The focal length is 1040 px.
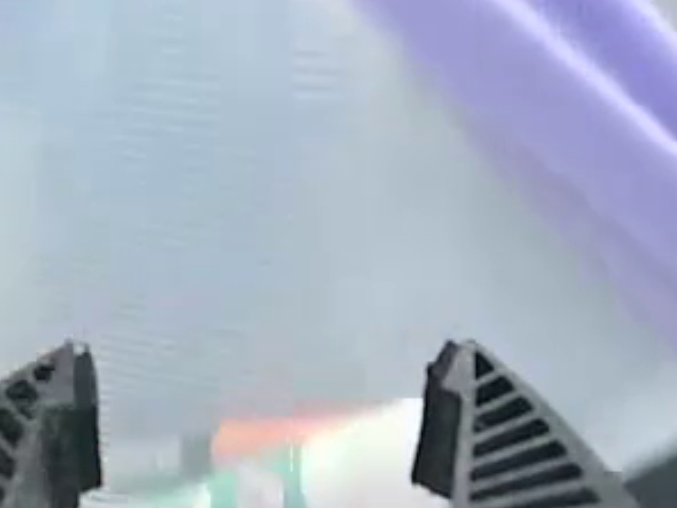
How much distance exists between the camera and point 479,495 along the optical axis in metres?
0.105

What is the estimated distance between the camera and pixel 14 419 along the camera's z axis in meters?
0.114

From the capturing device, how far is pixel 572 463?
11.0 centimetres

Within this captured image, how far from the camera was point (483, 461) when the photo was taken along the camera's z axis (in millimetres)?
110
